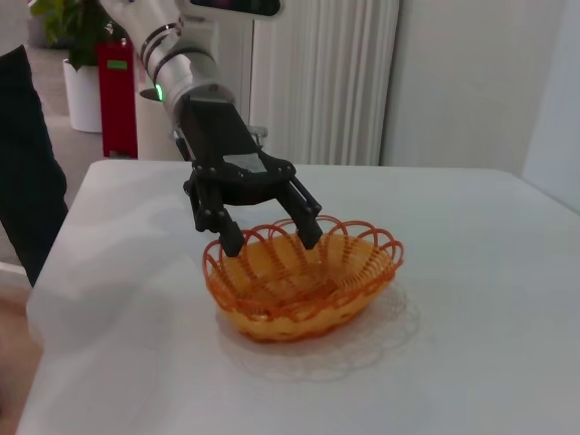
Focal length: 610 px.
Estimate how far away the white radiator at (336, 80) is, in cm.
174.5
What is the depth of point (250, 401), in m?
0.37
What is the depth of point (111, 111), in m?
3.24
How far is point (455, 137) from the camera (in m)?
1.14
